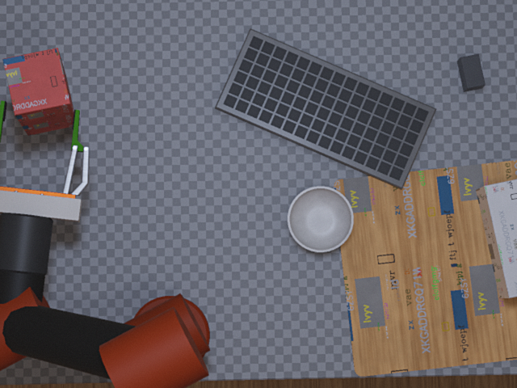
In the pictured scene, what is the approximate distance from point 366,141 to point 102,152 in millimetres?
390

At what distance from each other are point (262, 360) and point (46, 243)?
0.37m

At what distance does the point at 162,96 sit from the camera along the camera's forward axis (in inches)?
68.11

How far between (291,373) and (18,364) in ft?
1.30

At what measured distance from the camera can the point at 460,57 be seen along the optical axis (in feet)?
5.61

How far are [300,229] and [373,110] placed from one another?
0.21 metres

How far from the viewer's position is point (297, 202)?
5.570ft

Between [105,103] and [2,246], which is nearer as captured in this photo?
[2,246]

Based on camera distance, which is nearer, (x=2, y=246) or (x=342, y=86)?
(x=2, y=246)

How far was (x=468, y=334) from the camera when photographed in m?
1.70

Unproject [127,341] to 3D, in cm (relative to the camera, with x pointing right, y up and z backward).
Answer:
(-14.7, -16.5, -129.7)

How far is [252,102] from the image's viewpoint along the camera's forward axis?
171.0cm

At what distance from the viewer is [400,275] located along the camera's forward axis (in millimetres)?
1705

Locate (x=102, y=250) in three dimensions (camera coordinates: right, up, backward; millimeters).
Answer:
(-229, -83, -1710)

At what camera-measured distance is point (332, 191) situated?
1690 mm

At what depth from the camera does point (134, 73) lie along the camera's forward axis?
68.23 inches
